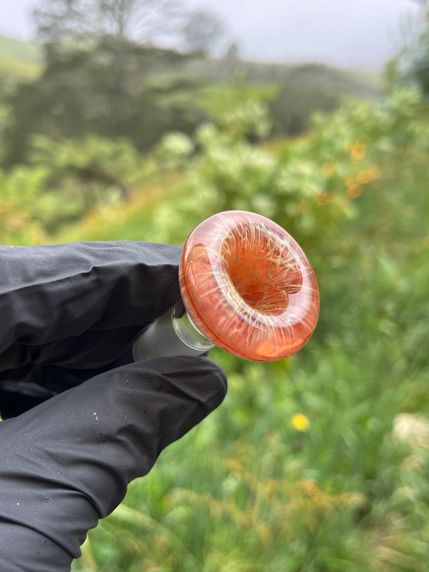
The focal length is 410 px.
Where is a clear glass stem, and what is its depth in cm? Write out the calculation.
Position in the image: (171, 337)
Endpoints: (132, 346), (198, 331)
Size in pixels = √((198 - 132)² + (346 - 331)²) = 68 px
Actual size ≈ 2.0 cm
Depth = focal length × actual size / size in pixels = 410 × 2.0 / 68 = 12.1 cm
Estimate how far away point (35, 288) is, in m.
0.112
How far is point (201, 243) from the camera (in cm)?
9.4
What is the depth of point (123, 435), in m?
0.116
